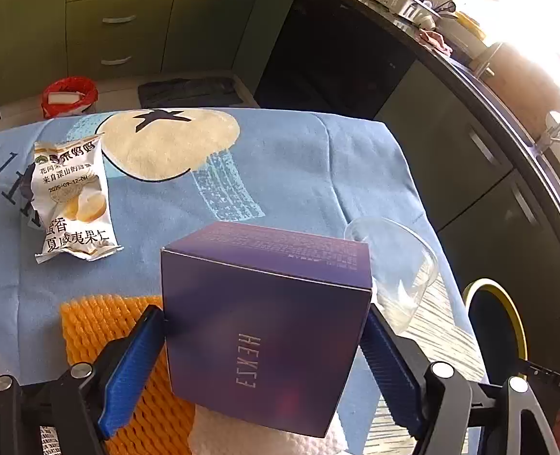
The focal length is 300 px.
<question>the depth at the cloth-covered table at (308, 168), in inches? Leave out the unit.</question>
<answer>10.6</answer>
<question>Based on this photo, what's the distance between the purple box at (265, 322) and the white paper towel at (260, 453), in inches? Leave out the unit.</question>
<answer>3.0</answer>
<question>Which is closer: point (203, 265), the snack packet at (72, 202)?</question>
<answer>point (203, 265)</answer>
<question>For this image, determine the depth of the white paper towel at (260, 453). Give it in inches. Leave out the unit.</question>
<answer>4.3</answer>
